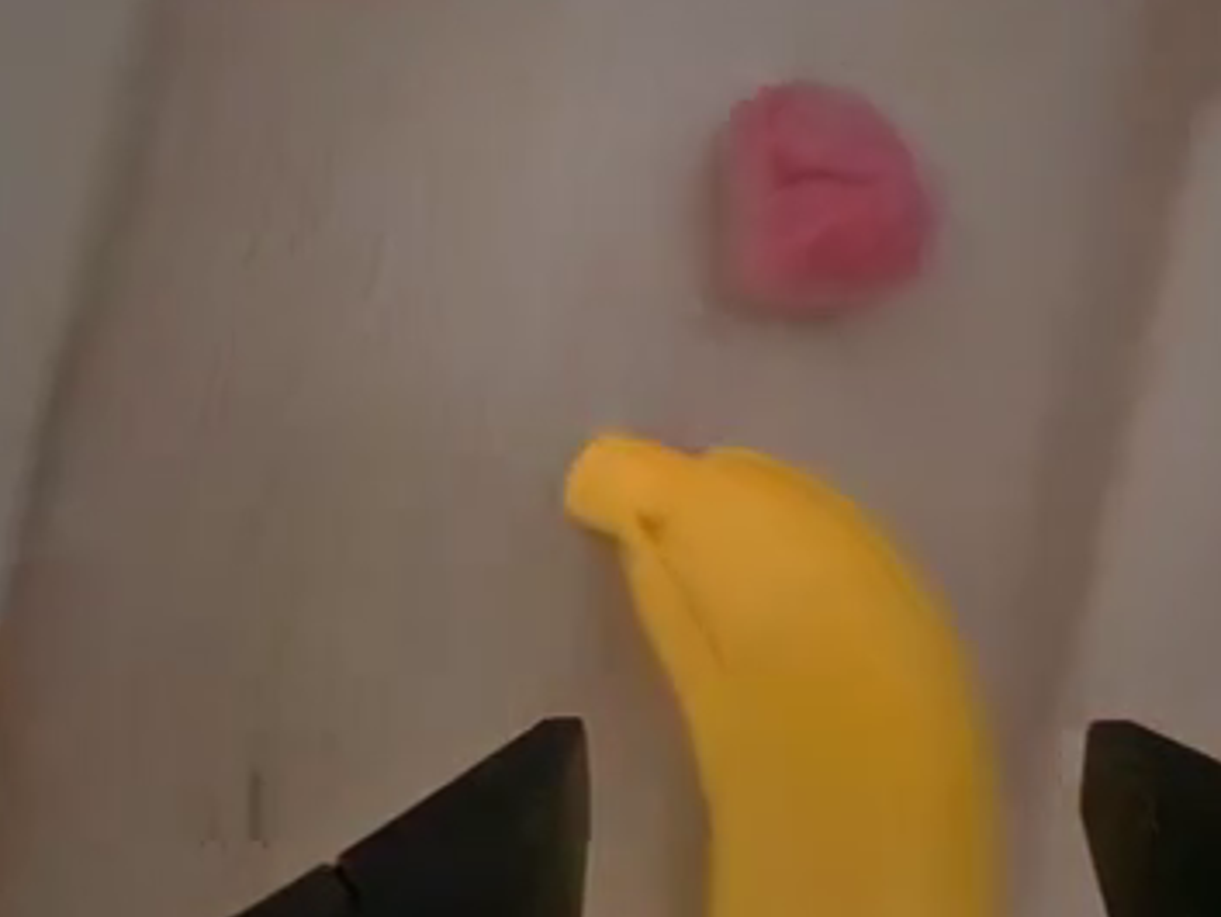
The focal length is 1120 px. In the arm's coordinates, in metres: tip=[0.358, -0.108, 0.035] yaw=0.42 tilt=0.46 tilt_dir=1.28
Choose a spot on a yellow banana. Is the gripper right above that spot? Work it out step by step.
Yellow banana: at (814, 787)
Where the gripper would land: (763, 750)
Offset right in the picture ≈ 0.006 m
Offset up in the picture ≈ -0.005 m
Picture right, in the arm's axes = (cos(yaw), sin(yaw)) = (cos(0.42), sin(0.42)) = (0.913, 0.408)
Picture up, in the arm's axes = (-sin(yaw), cos(yaw)) = (-0.408, 0.913)
Move = offset right × picture right + offset up × picture up = 0.006 × (0.913, 0.408) + (-0.005) × (-0.408, 0.913) = (0.008, -0.002) m
Target = tip + move = (0.358, -0.108) + (0.008, -0.002) = (0.366, -0.110) m
Length of the move = √(0.008² + (-0.002)²) = 0.008 m
Lined up (within 0.02 m)? 0.008 < 0.02, so yes
